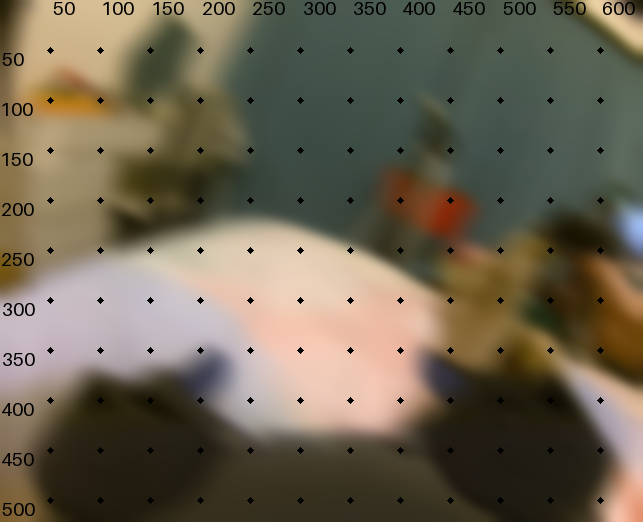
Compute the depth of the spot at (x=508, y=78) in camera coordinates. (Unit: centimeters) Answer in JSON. {"value_cm": 105.9}
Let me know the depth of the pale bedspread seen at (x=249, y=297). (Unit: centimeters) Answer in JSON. {"value_cm": 31.9}
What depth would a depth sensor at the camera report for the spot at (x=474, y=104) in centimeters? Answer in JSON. {"value_cm": 115.8}
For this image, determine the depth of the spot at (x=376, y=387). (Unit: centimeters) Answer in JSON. {"value_cm": 27.6}
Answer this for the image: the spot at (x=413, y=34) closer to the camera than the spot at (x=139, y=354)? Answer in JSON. {"value": false}
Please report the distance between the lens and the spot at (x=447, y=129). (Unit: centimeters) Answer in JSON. {"value_cm": 99.6}
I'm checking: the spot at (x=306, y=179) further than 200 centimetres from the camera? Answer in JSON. {"value": false}
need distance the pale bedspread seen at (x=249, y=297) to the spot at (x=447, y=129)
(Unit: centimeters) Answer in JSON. {"value_cm": 107.4}
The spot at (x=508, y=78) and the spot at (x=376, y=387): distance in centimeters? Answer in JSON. {"value_cm": 166.0}
